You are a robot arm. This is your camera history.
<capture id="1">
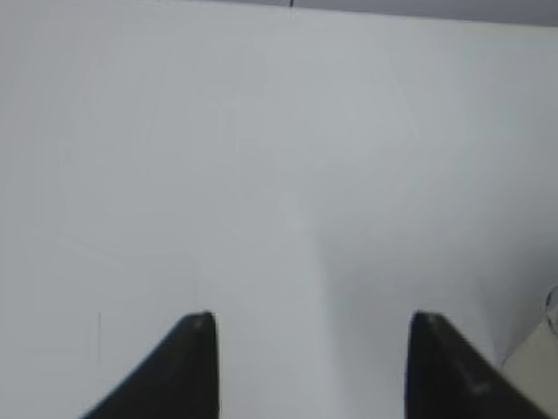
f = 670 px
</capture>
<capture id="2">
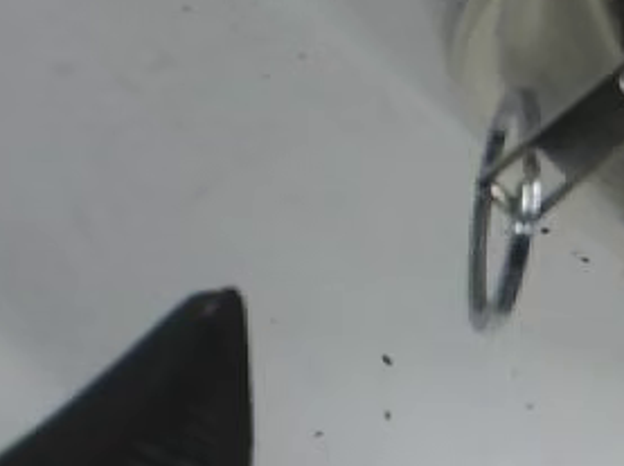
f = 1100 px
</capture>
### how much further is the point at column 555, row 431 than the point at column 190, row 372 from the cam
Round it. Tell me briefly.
The gap is 0.14m.

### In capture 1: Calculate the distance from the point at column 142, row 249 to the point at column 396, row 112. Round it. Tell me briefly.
Looks like 0.24m.

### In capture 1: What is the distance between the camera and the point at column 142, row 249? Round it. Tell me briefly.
Roughly 0.42m from the viewpoint.

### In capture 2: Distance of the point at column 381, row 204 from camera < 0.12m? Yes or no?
no

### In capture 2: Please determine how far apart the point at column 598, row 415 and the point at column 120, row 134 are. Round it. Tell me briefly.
Approximately 0.12m.

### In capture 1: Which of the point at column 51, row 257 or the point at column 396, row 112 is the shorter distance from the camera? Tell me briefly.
That would be the point at column 51, row 257.

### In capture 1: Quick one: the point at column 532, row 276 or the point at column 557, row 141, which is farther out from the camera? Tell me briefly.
My answer is the point at column 557, row 141.

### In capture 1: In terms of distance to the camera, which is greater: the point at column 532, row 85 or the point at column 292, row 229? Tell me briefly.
It would be the point at column 532, row 85.

